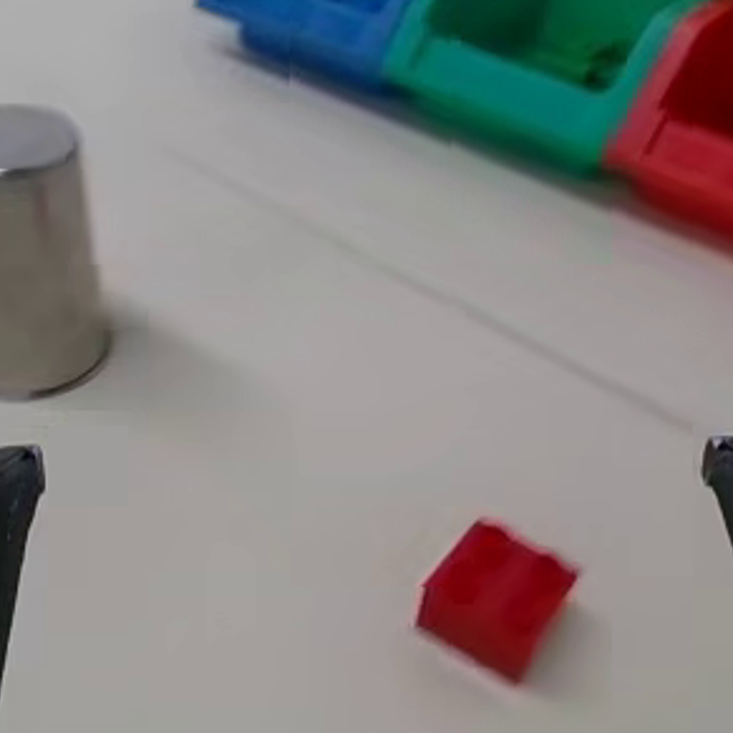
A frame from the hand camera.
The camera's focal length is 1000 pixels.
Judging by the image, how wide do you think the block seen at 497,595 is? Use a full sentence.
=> In reality, the block seen at 497,595 is 3.1 cm wide.
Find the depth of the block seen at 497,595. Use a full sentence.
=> From the viewpoint of this photo, the block seen at 497,595 is 25.2 cm away.
